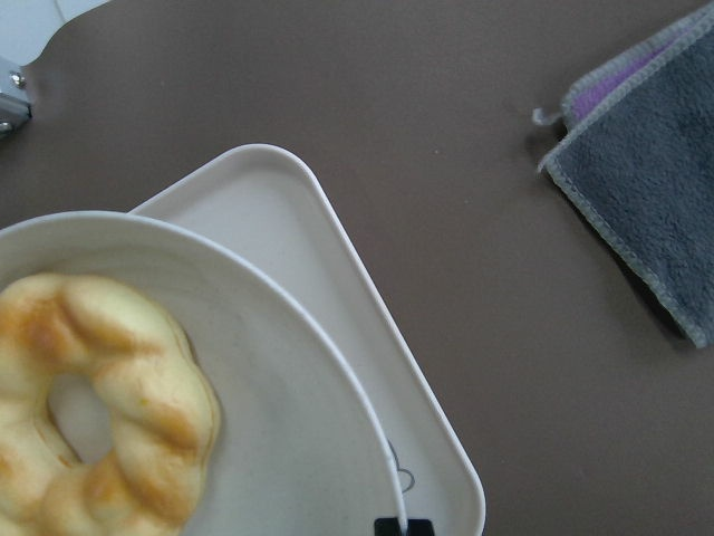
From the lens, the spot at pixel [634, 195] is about 22.8 centimeters away.
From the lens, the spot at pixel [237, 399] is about 18.9 centimeters away.
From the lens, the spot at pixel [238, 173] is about 26.6 centimeters away.
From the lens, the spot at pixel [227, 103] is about 26.9 centimeters away.
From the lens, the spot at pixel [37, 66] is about 28.8 centimeters away.
